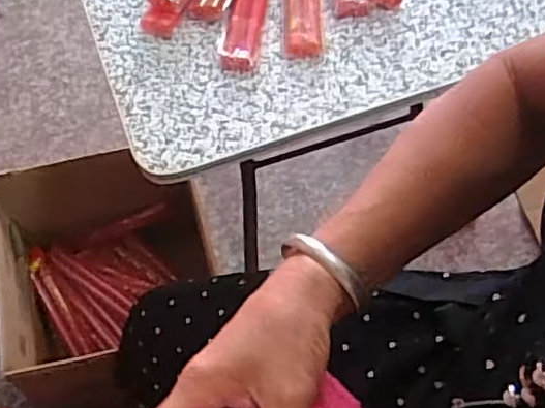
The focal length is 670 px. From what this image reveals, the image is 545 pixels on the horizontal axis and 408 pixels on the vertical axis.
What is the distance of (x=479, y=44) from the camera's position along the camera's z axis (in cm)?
71.3

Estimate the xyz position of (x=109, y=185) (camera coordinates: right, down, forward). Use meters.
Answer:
(-0.264, -0.030, 1.061)

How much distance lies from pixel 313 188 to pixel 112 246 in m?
0.433

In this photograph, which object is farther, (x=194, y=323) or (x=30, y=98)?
(x=30, y=98)

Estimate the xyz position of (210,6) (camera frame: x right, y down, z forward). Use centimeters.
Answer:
(-6.9, -21.6, 73.6)

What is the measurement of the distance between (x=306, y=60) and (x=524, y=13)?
241mm

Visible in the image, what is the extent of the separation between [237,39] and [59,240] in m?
0.611

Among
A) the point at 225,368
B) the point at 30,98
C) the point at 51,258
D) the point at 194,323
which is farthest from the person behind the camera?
the point at 30,98

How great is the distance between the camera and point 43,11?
1.589 meters

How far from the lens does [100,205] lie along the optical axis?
1.082 metres

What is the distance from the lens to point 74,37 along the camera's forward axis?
1.564 metres

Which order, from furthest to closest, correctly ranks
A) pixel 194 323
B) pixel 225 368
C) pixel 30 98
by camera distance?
pixel 30 98
pixel 194 323
pixel 225 368

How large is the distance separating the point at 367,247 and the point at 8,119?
4.066ft

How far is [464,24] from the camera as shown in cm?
72.8

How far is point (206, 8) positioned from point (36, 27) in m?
0.982

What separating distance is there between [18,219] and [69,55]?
62.1 centimetres

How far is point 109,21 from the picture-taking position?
2.459 feet

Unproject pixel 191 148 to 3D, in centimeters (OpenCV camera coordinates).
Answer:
(-8.0, -5.5, 65.6)

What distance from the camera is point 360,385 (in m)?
0.527

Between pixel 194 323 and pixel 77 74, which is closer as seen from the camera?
pixel 194 323

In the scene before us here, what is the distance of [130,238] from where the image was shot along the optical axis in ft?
3.938

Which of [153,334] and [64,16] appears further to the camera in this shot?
[64,16]

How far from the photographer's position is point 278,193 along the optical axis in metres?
1.375
